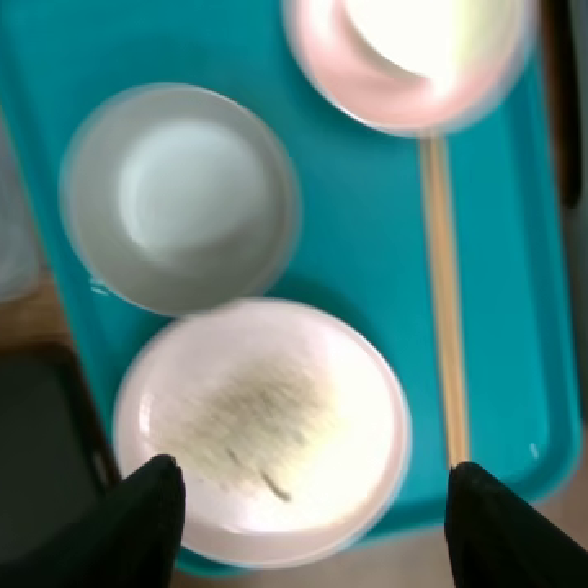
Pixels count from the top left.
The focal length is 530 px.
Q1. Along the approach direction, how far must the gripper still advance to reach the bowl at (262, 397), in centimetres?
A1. 21.0 cm

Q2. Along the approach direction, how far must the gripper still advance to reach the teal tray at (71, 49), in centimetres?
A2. 26.1 cm

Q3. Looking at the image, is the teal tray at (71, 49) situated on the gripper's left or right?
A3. Left

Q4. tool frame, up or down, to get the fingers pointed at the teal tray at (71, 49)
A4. Up

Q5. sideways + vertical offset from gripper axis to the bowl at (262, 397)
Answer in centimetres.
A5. Left 3.5 cm / down 13.9 cm

